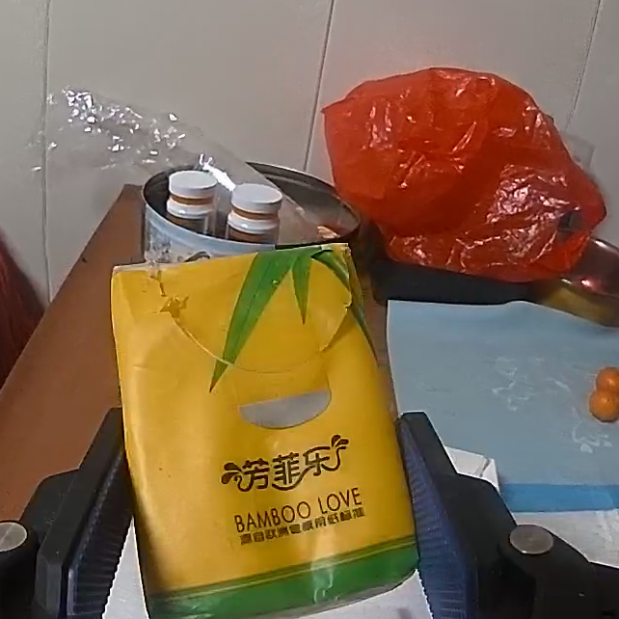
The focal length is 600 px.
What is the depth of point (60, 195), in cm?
87.6
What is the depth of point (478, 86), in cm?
60.7
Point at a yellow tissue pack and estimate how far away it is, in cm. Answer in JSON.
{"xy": [263, 453], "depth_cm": 9.8}
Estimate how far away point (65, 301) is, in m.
0.578
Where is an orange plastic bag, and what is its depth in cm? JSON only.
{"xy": [467, 178], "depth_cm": 60.5}
